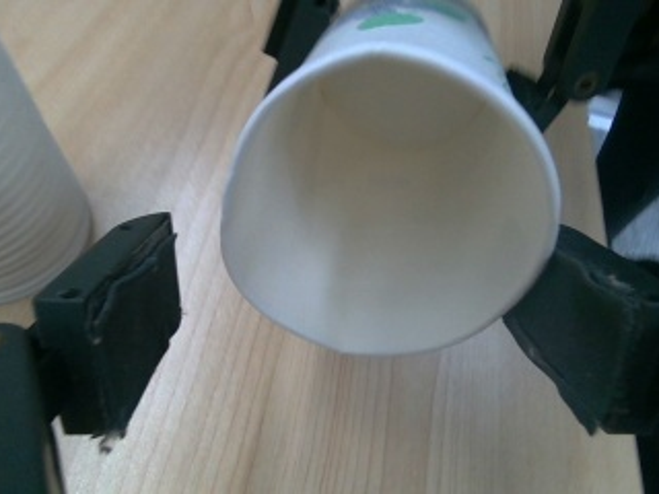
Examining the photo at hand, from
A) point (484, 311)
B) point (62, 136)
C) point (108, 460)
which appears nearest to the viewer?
point (484, 311)

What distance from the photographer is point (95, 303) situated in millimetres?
69

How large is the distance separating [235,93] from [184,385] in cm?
16.2

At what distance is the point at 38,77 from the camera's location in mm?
232

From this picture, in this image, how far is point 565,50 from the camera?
0.11 meters

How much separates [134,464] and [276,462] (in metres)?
0.05

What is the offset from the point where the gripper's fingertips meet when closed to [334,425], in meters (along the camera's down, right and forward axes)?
(0.063, -0.004, 0.062)

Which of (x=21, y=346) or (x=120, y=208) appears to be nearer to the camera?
(x=21, y=346)

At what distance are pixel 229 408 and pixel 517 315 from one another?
0.396ft

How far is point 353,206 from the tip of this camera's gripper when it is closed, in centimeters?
1.7

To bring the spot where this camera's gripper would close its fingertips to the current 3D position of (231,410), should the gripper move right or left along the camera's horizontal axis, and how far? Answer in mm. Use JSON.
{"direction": "left", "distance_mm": 44}

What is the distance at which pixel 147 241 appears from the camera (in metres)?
0.09

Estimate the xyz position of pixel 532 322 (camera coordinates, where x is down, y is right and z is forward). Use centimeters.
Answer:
(1.5, 3.9, 8.8)

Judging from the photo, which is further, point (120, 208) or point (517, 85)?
point (120, 208)

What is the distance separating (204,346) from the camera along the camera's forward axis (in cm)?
18.0

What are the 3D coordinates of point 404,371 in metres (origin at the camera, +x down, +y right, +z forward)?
(0.053, 0.032, 0.190)

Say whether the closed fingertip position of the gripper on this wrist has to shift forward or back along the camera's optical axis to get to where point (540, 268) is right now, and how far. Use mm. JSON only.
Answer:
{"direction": "back", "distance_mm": 30}

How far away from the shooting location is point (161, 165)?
219mm

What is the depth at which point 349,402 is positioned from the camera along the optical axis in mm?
180

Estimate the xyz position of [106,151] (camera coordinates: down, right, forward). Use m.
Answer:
(-0.048, -0.112, 0.217)

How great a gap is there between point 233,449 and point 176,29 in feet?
0.79

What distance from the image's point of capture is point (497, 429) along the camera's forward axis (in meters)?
0.19

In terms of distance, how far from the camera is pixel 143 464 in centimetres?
15.7

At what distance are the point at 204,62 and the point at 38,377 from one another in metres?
0.24

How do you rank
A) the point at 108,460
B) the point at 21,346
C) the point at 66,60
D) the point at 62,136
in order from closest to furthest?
the point at 21,346 → the point at 108,460 → the point at 62,136 → the point at 66,60

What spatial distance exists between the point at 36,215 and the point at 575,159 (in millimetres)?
284
